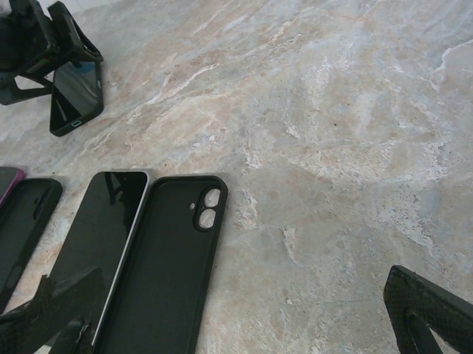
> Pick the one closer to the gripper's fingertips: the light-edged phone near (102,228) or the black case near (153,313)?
the black case
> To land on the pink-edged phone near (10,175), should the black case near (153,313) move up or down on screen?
up
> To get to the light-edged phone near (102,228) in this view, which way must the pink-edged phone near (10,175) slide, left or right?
right
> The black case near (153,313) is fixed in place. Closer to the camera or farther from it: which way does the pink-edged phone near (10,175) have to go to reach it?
closer
